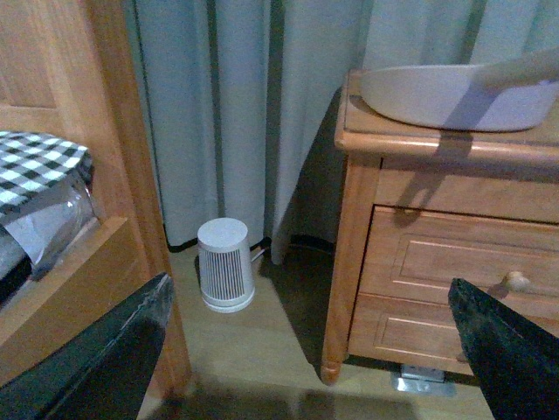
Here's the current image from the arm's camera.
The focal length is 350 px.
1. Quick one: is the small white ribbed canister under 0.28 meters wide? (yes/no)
Yes
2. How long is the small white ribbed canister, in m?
0.225 meters
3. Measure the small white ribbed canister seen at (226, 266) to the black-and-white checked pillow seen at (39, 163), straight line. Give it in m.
0.492 meters
